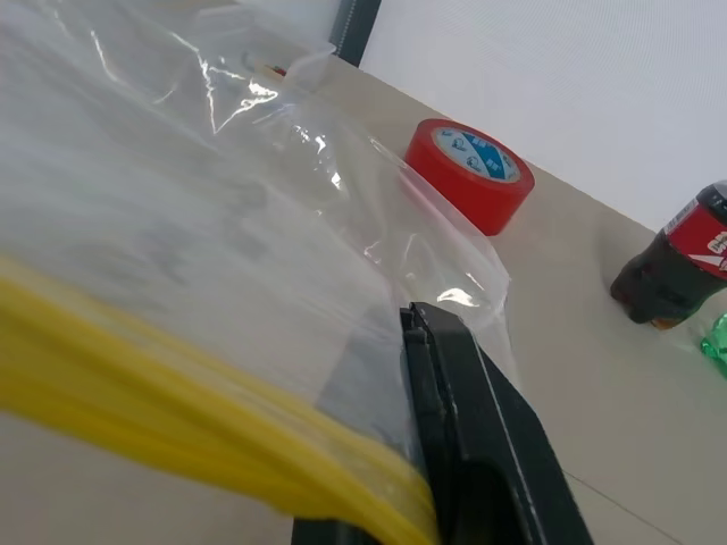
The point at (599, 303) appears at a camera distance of 36.8 cm.
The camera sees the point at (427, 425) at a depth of 6.3 cm.
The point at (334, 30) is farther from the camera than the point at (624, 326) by 44.7 cm.
